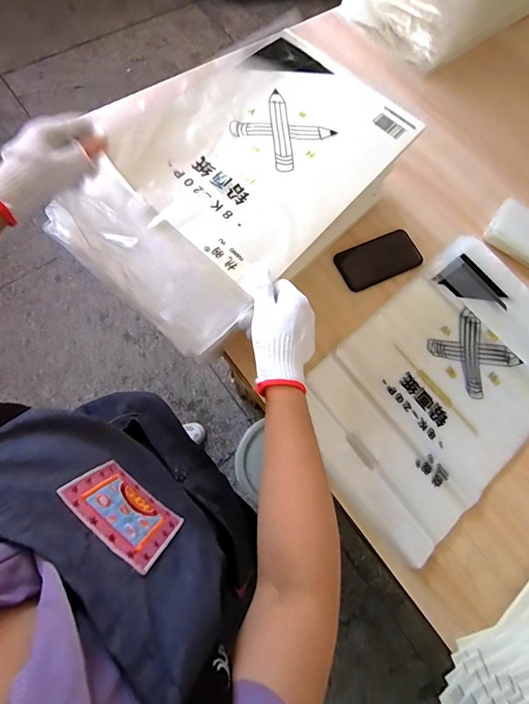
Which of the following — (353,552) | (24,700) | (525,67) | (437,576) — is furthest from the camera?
(353,552)

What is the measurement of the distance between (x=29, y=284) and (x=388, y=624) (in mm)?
1579

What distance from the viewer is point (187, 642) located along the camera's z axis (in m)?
0.253

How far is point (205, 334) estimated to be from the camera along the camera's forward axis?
438 mm

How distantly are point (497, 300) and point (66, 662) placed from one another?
69.6 centimetres

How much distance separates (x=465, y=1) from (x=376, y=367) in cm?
66.1

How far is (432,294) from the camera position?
0.634 metres

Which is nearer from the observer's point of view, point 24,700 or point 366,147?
point 24,700

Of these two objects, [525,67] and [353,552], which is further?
[353,552]

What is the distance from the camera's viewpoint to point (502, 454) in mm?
596

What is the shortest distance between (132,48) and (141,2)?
438 millimetres

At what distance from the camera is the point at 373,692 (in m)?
1.231

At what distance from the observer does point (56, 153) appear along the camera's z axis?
38.6 cm

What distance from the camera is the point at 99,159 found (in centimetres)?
42.5

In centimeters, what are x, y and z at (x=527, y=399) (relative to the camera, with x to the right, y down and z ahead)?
(40.8, 6.6, 60.8)

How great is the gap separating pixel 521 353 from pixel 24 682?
2.255 ft

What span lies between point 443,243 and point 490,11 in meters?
0.500

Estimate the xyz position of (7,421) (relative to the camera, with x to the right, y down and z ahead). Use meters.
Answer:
(-0.188, 0.047, 0.306)

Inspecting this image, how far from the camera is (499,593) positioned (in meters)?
0.557

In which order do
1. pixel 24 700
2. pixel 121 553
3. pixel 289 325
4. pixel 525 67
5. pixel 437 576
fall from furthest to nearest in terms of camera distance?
1. pixel 525 67
2. pixel 437 576
3. pixel 289 325
4. pixel 121 553
5. pixel 24 700

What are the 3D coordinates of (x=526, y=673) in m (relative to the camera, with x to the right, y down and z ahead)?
(0.275, 0.327, 0.446)

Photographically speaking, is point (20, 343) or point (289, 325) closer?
point (289, 325)

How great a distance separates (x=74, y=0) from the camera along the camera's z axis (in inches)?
68.17
